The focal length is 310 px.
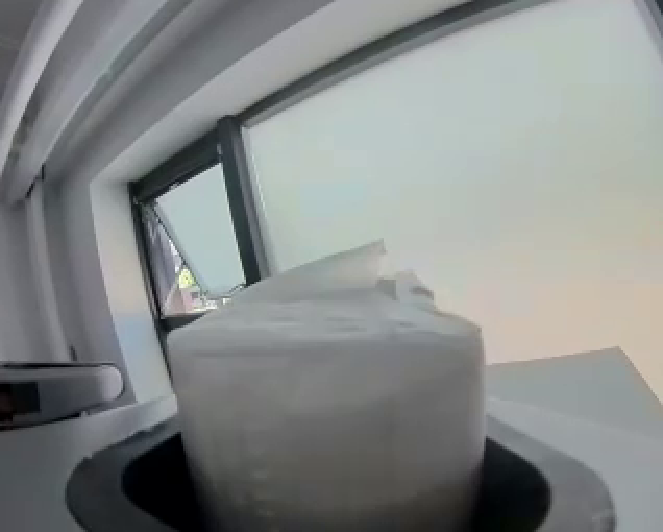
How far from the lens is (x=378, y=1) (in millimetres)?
678

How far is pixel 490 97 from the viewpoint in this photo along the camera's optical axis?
82.2 centimetres

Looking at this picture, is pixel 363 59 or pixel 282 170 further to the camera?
pixel 282 170

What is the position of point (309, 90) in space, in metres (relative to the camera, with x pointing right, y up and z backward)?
(-0.082, 0.642, -1.054)

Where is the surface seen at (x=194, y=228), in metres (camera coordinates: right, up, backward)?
(-0.760, 0.202, -1.665)

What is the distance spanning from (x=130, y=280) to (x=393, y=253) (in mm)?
1461

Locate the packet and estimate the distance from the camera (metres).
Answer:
(336, 466), 0.065 metres

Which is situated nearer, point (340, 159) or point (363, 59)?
point (363, 59)

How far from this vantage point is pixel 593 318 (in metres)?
0.800

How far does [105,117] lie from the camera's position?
1260 millimetres

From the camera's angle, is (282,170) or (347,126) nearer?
(347,126)

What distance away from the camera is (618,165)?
686mm

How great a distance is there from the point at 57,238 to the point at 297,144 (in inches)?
73.88

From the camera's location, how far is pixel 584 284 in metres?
0.798

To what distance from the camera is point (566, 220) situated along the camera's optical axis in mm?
793

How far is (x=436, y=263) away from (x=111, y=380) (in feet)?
3.190

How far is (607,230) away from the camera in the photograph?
0.737 m

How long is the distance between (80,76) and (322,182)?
1002 millimetres
